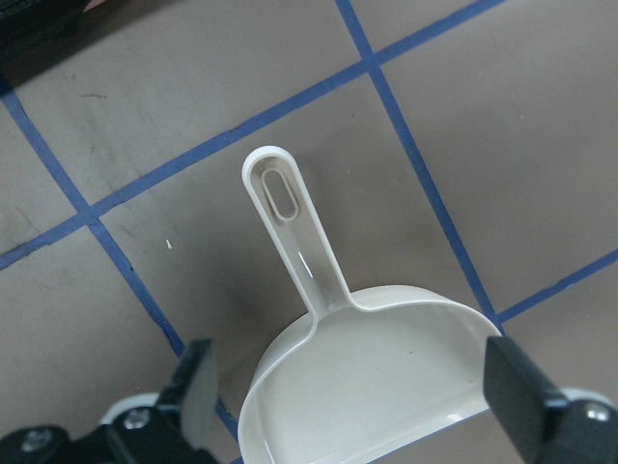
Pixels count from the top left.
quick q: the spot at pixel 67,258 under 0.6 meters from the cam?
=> Yes.
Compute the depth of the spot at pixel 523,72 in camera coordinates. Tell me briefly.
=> Somewhere near 0.35 meters.
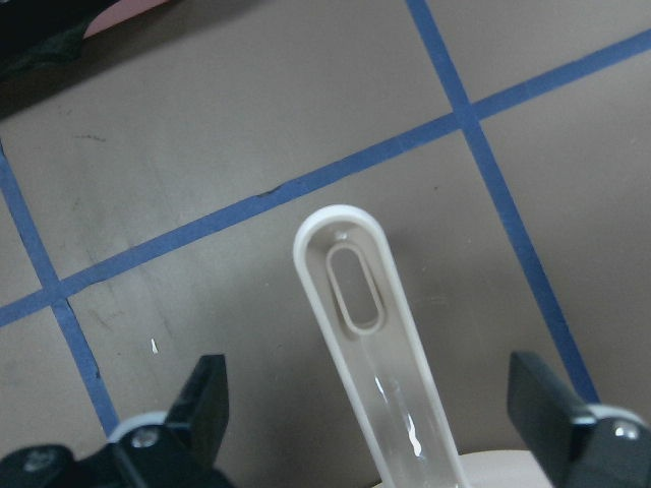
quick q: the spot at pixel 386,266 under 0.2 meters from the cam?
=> No.
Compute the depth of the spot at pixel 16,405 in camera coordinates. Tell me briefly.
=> Somewhere near 0.26 meters.
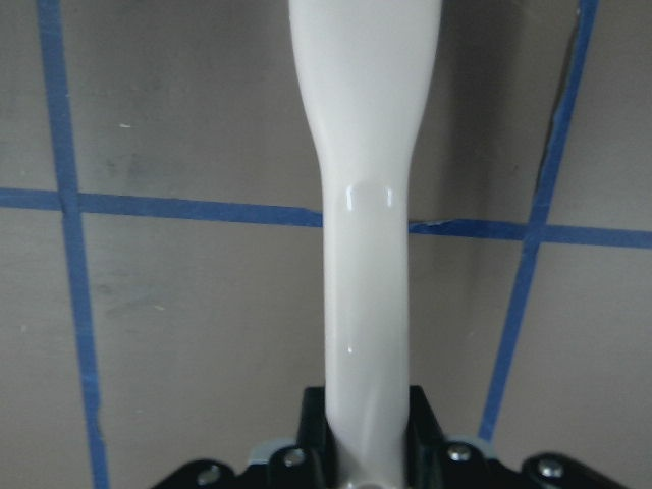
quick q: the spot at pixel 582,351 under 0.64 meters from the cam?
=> Yes.
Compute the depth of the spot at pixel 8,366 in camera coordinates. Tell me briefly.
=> Somewhere near 0.26 meters.
